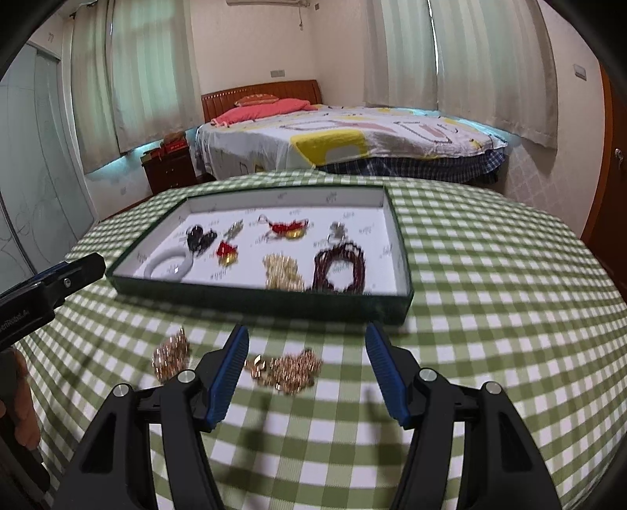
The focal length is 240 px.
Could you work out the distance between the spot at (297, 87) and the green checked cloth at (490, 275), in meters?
about 2.888 meters

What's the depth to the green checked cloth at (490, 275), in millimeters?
about 200 millimeters

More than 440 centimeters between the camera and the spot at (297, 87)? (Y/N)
N

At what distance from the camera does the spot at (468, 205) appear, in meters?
about 0.321 meters

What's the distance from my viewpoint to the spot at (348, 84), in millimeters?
about 1892 millimeters

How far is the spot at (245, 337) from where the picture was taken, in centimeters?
about 11.0 centimeters

